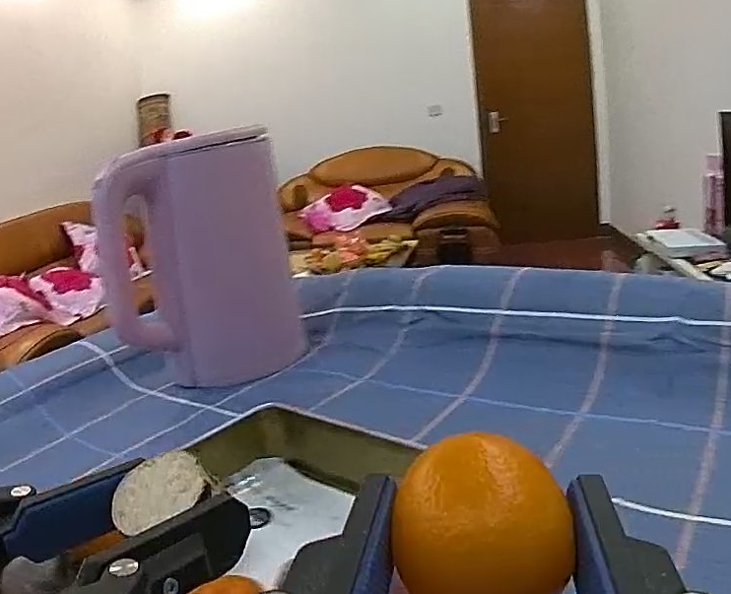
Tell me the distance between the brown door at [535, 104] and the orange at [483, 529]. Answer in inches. roughly 176.2 inches
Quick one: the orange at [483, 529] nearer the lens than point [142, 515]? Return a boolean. true
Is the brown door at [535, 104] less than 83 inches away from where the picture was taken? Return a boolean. false
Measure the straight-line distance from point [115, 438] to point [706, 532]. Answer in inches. roughly 15.9 inches
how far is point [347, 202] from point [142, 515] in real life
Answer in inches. roughly 140.7 inches
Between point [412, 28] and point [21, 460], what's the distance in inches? roughly 168.9 inches
